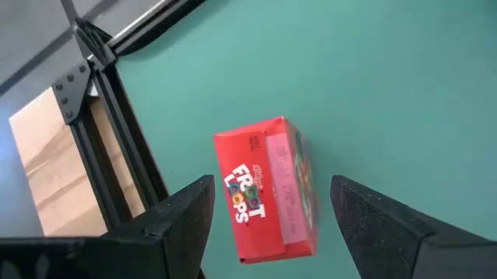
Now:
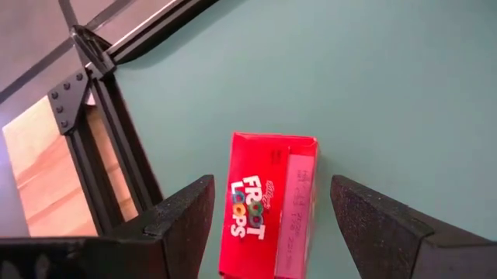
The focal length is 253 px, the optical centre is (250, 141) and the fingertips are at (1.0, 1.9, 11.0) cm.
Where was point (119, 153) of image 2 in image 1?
[121, 142]
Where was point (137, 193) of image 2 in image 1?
[140, 181]
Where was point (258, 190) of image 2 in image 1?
[248, 176]
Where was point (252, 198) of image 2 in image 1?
[245, 184]
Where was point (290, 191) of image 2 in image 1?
[275, 167]
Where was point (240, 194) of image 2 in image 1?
[234, 185]
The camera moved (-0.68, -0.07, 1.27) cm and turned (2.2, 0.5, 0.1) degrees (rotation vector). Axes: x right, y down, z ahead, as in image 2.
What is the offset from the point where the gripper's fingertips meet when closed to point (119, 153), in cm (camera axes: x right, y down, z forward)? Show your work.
Same point in image 1: (121, 142)
Lens distortion: small
With the camera's turn undone = (121, 142) rotated by (-2.2, -0.5, -0.1) degrees = (118, 152)
Disparity in x = 118 - 119 = -1 px, too small to triangulate
Estimated depth ≈ 26.9 cm
Right of the camera ≈ -14.1 cm
Down from the camera ≈ 1.3 cm
Offset = (right, down, depth) - fingertips = (-14.1, 1.3, 26.9) - (1.0, 1.9, 11.0) = (-15.1, -0.6, 15.9) cm
Between the fingers? no
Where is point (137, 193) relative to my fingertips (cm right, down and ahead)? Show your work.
Same point in image 1: (140, 181)
Lens distortion: small
With the camera's turn undone = (140, 181) rotated by (-2.2, -0.5, -0.1) degrees = (137, 191)
Disparity in y = 191 - 193 = -2 px, too small to triangulate
Estimated depth ≈ 25.8 cm
Right of the camera = (x - centre x) * depth / focal length = (137 - 250) * 25.8 / 253 = -11.5 cm
Down from the camera = (y - centre y) * depth / focal length = (193 - 141) * 25.8 / 253 = 5.3 cm
Offset = (right, down, depth) - fingertips = (-11.5, 5.3, 25.8) - (1.0, 1.9, 11.0) = (-12.5, 3.4, 14.8) cm
Between the fingers? no
